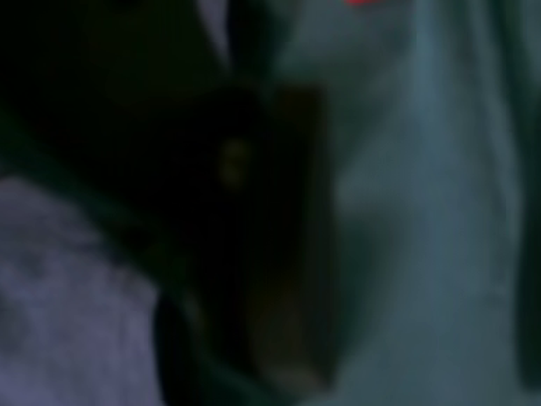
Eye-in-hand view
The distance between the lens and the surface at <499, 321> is 8.4 inches.
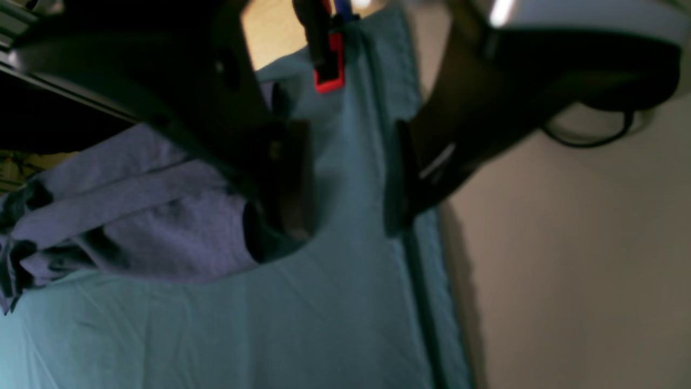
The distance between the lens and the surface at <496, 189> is 7.7 inches.
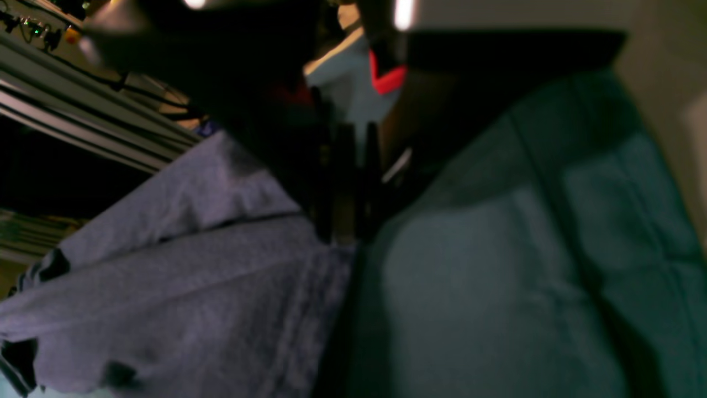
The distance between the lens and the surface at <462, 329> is 4.0 inches.
